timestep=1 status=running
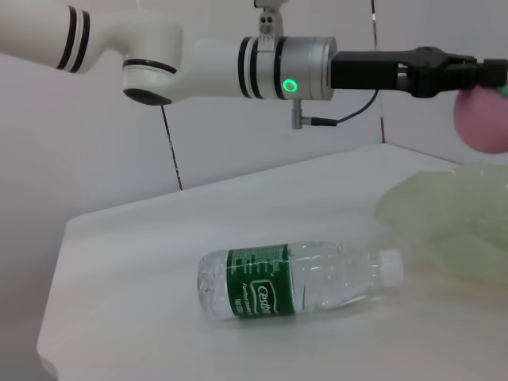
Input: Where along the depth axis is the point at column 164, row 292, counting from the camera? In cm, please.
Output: ~50.8 centimeters
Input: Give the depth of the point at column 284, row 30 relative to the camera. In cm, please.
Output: ~83.0 centimeters
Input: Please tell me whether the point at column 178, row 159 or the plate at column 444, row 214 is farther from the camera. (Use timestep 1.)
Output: The point at column 178, row 159
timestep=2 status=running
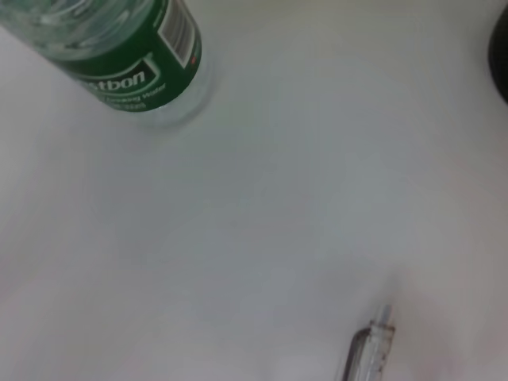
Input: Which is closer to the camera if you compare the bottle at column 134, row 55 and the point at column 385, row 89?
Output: The bottle at column 134, row 55
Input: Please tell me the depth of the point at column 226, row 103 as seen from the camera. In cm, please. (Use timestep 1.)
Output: ~84.2 centimeters
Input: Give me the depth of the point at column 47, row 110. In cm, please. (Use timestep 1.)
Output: ~76.5 centimeters
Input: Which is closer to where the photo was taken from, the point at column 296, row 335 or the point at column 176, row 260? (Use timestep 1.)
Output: The point at column 296, row 335
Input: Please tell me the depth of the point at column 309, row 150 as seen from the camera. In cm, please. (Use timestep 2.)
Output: ~23.4 centimeters
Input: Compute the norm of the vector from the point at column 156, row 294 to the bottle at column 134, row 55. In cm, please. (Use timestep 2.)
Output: ~11.3 centimeters
